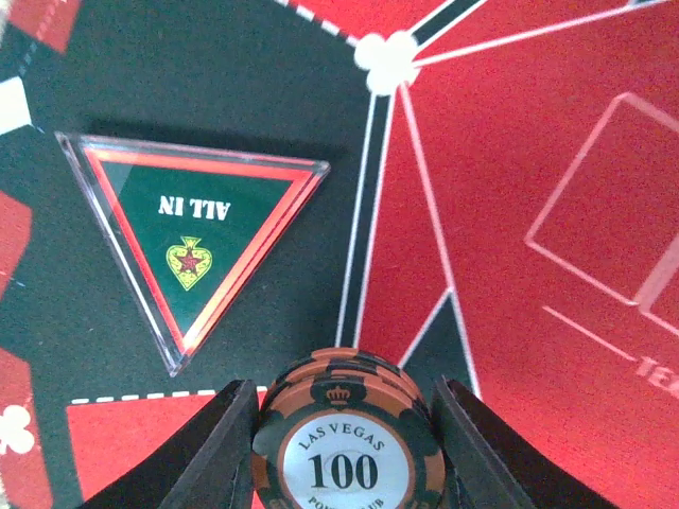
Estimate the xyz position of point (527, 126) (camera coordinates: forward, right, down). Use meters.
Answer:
(0.109, 0.050, -0.034)

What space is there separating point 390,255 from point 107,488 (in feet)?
0.266

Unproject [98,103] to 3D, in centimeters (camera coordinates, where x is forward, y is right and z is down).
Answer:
(11.3, -6.6, -4.2)

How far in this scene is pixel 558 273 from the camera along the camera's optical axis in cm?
11.2

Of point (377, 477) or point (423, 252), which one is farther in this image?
point (423, 252)

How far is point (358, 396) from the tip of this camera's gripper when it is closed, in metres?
0.015

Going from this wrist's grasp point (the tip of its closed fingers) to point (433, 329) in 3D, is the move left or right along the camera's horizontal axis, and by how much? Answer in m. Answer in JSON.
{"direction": "right", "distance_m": 0.025}

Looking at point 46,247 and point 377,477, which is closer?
point 377,477

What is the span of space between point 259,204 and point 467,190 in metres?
0.056

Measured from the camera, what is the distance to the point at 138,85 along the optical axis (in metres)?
0.112

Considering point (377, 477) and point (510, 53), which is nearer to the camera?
point (377, 477)

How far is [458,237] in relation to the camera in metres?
0.112

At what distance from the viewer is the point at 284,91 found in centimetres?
11.1

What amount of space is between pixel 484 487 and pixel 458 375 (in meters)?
0.055

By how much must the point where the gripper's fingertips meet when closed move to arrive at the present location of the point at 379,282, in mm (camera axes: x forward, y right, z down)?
(19, 10, -27)

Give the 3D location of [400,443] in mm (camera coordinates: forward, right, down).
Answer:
(82, 13, 38)

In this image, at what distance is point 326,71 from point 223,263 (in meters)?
0.058

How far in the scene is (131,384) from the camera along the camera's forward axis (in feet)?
0.396

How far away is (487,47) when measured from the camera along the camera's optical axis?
0.107 meters

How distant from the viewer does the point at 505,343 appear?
11.5 cm

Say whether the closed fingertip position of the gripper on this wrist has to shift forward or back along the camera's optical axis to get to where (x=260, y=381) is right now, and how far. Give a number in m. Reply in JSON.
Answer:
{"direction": "forward", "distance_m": 0.023}

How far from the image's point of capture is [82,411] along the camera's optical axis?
0.401ft

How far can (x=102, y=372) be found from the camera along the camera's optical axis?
0.121 meters

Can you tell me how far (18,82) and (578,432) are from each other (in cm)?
18.5

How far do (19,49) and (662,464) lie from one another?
21.4 centimetres
